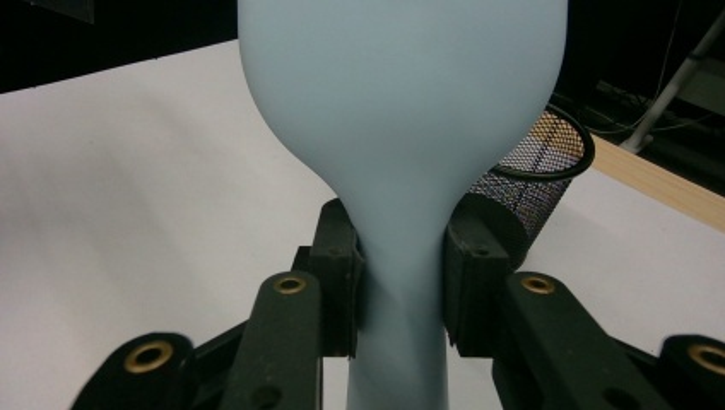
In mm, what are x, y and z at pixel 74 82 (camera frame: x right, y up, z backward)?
(-315, 133, -404)

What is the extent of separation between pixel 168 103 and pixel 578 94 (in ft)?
5.340

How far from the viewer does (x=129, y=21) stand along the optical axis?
2.201ft

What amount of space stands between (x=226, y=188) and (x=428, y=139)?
0.886ft

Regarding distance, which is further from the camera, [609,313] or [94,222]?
[94,222]

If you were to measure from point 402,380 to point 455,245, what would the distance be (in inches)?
1.24

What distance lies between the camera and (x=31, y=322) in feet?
0.719

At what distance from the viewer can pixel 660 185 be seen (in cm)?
37.7

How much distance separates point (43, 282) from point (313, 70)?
0.899ft

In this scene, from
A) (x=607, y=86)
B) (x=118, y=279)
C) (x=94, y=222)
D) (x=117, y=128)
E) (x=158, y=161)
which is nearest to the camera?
(x=118, y=279)

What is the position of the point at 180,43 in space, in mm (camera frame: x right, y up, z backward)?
(-365, 324, -743)

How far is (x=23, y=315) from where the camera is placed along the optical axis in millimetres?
222

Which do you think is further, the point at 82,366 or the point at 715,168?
the point at 715,168

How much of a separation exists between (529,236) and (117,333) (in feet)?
0.848

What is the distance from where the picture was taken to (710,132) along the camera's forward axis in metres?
1.597

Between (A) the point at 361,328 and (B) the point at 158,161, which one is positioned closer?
(A) the point at 361,328

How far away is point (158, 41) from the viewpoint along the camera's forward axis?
2.358 feet

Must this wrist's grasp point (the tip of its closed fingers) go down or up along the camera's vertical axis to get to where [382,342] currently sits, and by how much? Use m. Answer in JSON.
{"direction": "down", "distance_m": 0.023}

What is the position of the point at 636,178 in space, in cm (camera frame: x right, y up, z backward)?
(28.6, 2.7, -38.4)

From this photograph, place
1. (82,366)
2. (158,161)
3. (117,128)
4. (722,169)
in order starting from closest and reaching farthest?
1. (82,366)
2. (158,161)
3. (117,128)
4. (722,169)

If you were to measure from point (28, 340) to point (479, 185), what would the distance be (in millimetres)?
272

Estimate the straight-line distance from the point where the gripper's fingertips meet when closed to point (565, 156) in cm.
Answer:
17.0

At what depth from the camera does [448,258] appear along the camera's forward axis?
0.080 m

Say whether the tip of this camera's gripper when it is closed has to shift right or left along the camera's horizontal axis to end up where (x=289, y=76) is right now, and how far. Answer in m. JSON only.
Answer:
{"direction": "left", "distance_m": 0.021}

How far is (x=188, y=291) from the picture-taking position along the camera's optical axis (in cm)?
24.0

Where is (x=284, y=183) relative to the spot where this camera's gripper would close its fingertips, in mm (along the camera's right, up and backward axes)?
(-74, 24, -202)

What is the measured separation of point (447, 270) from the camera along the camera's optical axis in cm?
8.1
